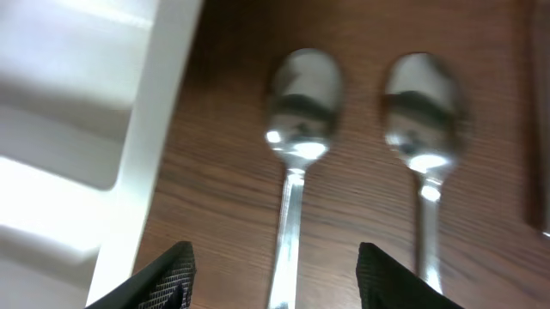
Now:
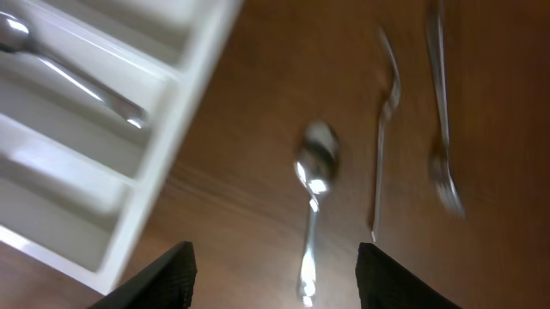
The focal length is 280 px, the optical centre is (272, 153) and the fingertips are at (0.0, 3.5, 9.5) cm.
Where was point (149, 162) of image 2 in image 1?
[131, 151]
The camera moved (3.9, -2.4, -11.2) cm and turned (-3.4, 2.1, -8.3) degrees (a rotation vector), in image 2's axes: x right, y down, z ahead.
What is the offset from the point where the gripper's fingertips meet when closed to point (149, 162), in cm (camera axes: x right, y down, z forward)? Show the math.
Same point in image 1: (131, 151)
Lens distortion: small
Without the rotation = (131, 151) rotated by (3.4, -2.1, 8.3) degrees = (120, 113)
Parallax in y = 113 - 162 = -49 px
Pixels from centre = 113 - 153 = -40 px
Depth = (focal length × move down - pixels from centre × move ahead) / parallax = (280 × (-2.4) - (-40) × (-11.2)) / (-49) = (-672 - 448) / (-49) = -1120 / (-49) = 22.9 cm
Right of the camera ≈ -10.2 cm
Down from the camera ≈ 0.8 cm
From the fingertips = (right, down, depth) - fingertips = (-10.2, 0.8, 22.9) - (0.0, 3.5, 9.5) = (-10.2, -2.7, 13.4) cm
Between the fingers? no
